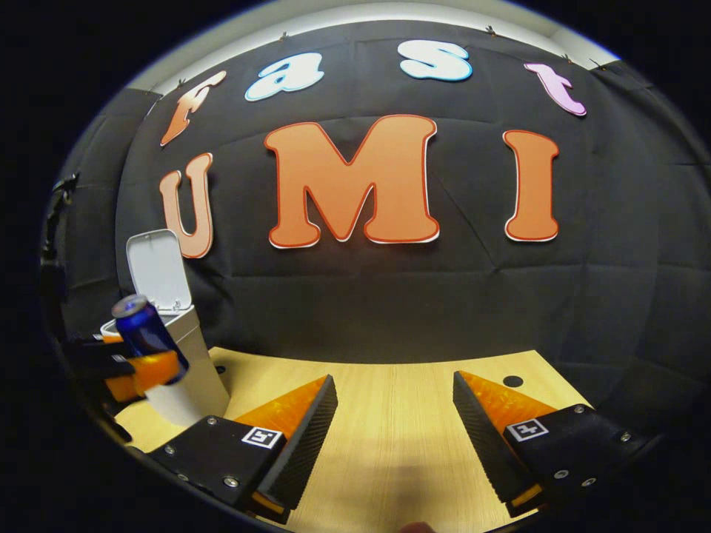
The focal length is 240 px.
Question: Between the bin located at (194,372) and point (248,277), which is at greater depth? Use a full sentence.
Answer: Given the bin located at (194,372) and point (248,277), the farther one from the lens is point (248,277).

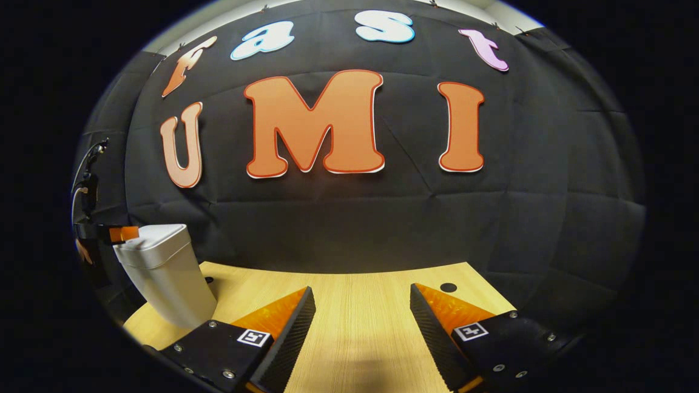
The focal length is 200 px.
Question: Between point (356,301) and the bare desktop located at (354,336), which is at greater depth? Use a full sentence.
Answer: Given point (356,301) and the bare desktop located at (354,336), the farther one from the lens is point (356,301).

